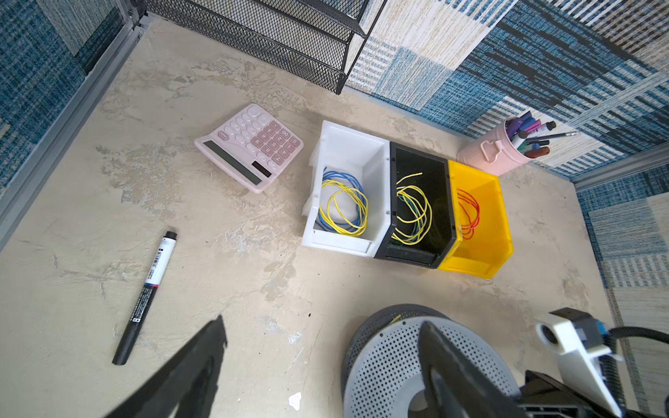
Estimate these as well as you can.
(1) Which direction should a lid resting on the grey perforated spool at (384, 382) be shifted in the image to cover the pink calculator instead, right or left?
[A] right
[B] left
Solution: B
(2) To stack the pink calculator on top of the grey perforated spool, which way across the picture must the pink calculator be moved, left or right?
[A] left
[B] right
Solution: B
